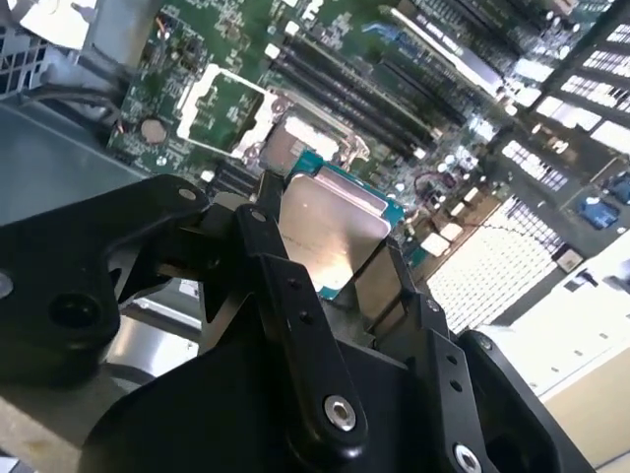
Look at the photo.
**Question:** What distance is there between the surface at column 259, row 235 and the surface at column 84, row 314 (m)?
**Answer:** 0.046 meters.

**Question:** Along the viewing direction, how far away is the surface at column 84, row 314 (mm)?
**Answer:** 65 millimeters.

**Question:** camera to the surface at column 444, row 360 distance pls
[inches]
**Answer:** 3.5 inches.

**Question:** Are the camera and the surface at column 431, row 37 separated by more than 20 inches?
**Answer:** No.

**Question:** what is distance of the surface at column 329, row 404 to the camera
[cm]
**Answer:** 6.2 centimeters.

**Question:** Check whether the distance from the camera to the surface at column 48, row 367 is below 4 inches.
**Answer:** Yes.

